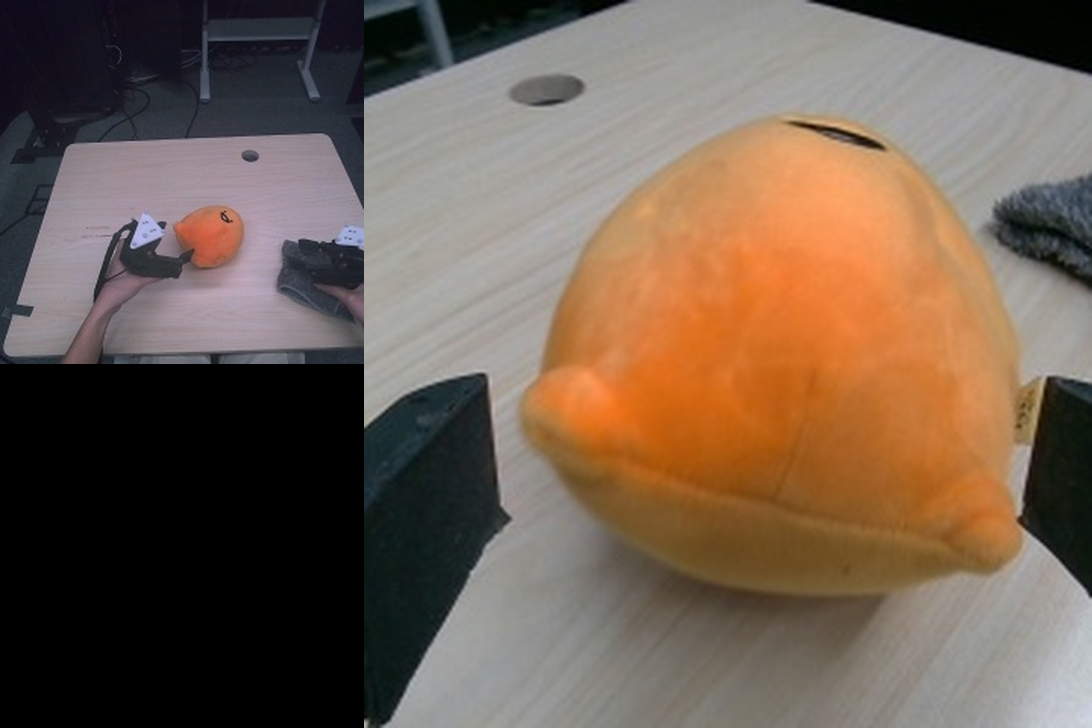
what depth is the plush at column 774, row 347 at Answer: 9.5 cm.
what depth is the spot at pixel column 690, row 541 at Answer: 12.5 cm.
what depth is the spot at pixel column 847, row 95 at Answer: 42.2 cm.
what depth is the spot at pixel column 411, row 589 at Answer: 7.2 cm.
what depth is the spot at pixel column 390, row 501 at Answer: 6.8 cm.
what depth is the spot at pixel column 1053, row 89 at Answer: 43.1 cm.
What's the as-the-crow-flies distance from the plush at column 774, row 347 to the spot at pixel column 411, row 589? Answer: 5.5 cm.
